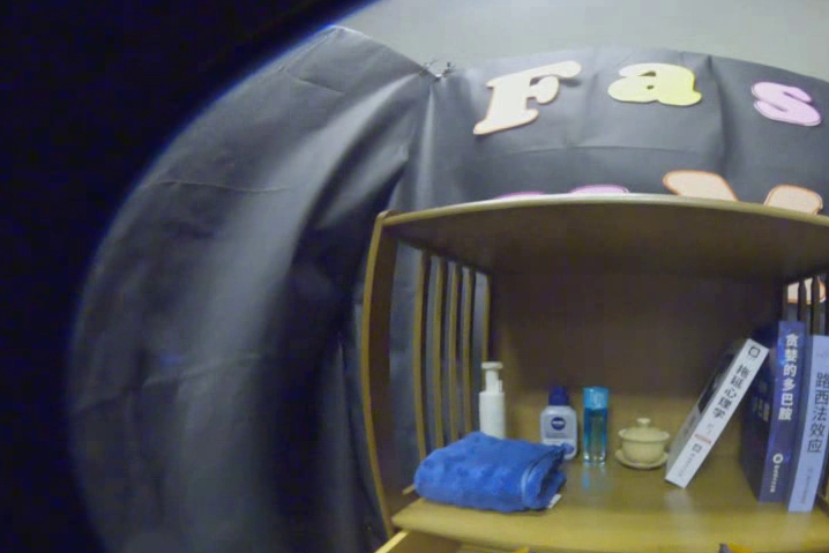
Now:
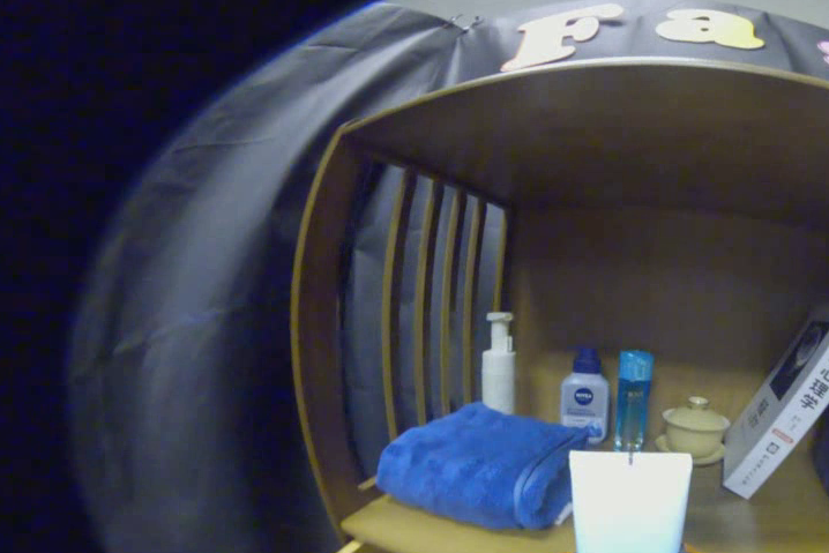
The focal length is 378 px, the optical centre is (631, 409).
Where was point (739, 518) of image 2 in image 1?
[680, 501]
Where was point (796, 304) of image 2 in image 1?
[715, 341]
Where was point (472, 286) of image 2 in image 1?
[469, 340]
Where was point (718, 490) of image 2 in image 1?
[662, 482]
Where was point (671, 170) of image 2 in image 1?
[614, 251]
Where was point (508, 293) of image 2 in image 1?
[493, 342]
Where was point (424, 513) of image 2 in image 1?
[453, 507]
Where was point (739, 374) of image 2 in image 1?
[675, 399]
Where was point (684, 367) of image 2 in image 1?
[632, 396]
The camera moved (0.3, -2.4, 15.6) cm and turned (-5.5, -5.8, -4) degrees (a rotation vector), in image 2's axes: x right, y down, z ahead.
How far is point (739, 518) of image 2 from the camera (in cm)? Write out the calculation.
Match in image 1: (680, 501)
Lens distortion: too large to triangulate
Depth ≈ 33.6 cm
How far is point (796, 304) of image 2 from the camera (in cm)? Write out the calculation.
Match in image 1: (715, 341)
Lens distortion: too large to triangulate
Depth ≈ 46.0 cm
